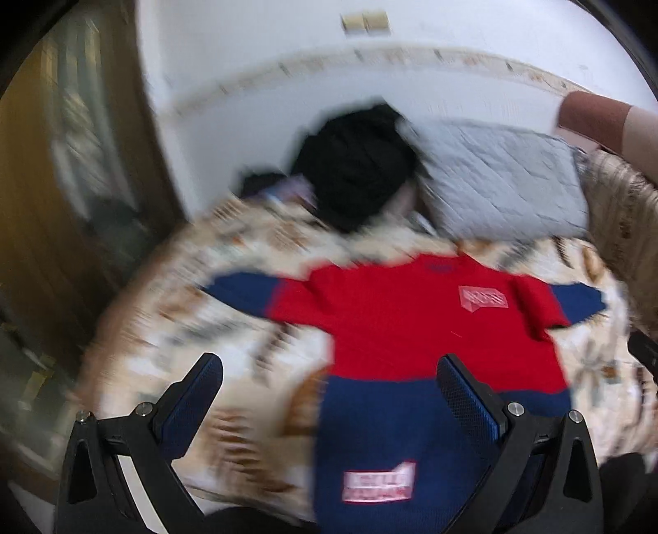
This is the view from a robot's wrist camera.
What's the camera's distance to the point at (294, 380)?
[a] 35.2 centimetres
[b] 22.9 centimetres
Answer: a
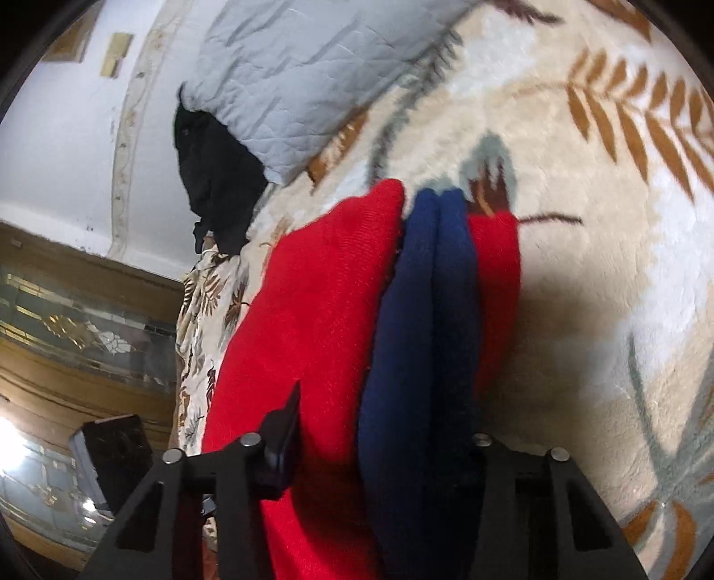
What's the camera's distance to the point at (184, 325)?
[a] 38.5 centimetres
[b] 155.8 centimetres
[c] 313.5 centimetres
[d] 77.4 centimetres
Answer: d
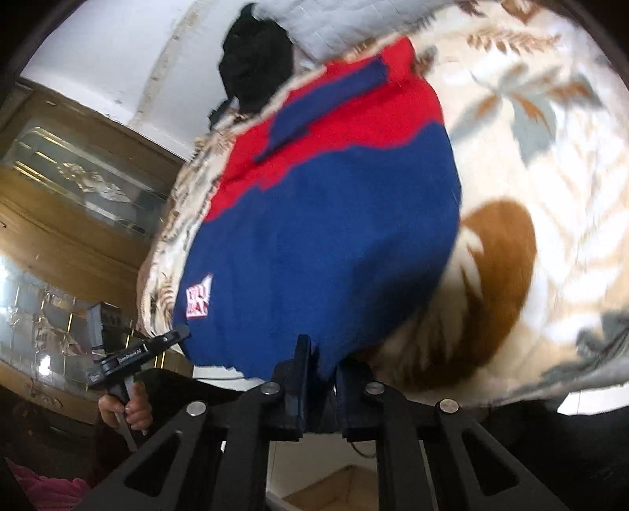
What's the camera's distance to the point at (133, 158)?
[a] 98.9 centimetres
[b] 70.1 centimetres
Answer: a
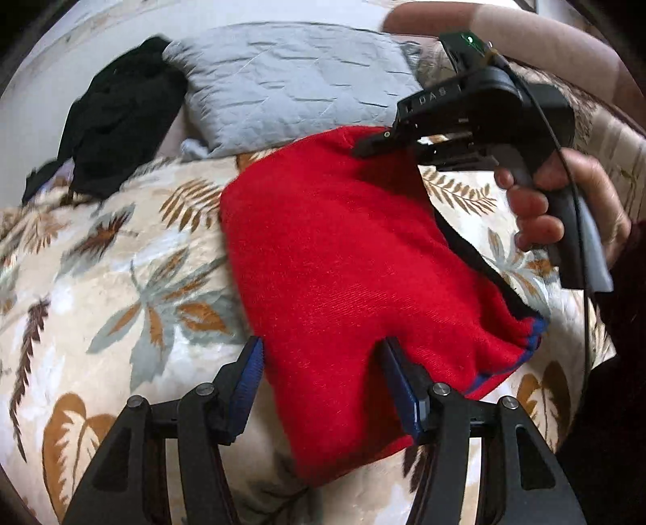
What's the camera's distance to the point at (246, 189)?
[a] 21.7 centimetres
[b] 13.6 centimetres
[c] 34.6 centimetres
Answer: a
